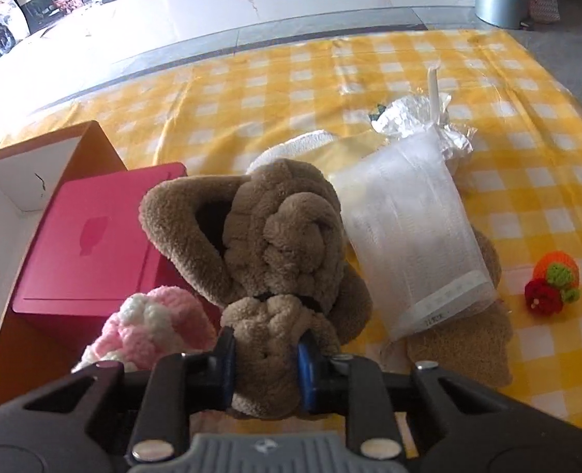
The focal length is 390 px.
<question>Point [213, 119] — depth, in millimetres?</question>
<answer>478 mm</answer>
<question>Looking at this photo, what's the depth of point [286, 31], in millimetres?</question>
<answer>1473 mm</answer>
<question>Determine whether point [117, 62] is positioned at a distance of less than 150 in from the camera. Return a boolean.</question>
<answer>true</answer>
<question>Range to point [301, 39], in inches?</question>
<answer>55.3 in</answer>
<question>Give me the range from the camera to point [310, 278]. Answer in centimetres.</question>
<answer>14.3 cm</answer>
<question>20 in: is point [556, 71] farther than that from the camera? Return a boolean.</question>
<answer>true</answer>
